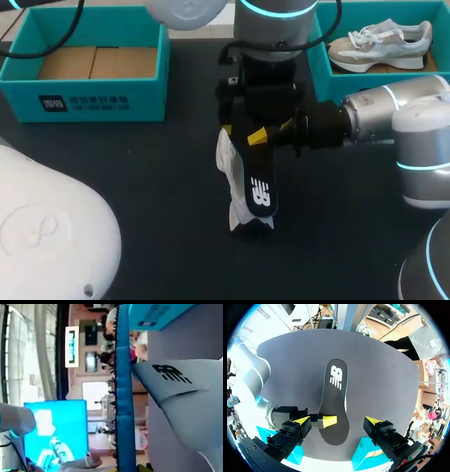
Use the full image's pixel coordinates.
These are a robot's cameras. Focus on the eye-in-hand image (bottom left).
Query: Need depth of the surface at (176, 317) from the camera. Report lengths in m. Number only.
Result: 0.44
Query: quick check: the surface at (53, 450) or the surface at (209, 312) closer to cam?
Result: surface at (209, 312)
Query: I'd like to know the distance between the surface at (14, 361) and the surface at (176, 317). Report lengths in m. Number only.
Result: 6.24
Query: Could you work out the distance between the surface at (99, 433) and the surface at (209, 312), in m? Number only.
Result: 4.96
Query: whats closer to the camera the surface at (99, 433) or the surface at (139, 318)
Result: surface at (139, 318)
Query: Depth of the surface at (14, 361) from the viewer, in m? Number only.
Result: 5.44
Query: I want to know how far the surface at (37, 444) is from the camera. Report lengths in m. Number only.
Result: 1.47
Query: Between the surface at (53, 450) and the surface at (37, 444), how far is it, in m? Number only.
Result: 0.17
